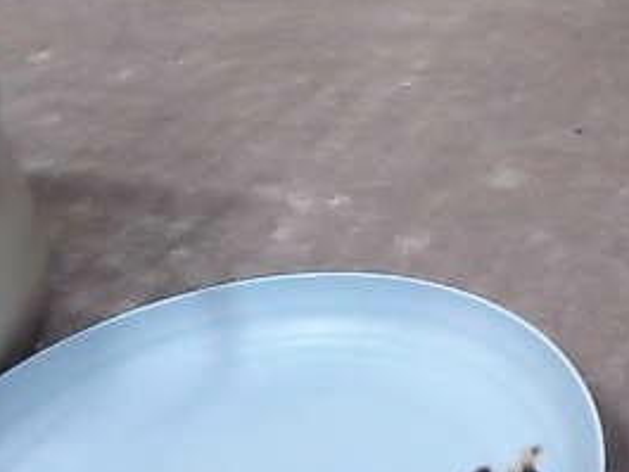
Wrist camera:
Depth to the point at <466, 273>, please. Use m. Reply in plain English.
The point at <466, 273> sits 0.412 meters from the camera.
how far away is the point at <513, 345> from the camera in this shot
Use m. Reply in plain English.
The distance from the camera to the point at <513, 345> comes out to 0.333 meters.
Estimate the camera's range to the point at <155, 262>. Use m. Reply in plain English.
From where the picture was taken, the point at <155, 262> is about 0.464 meters away.
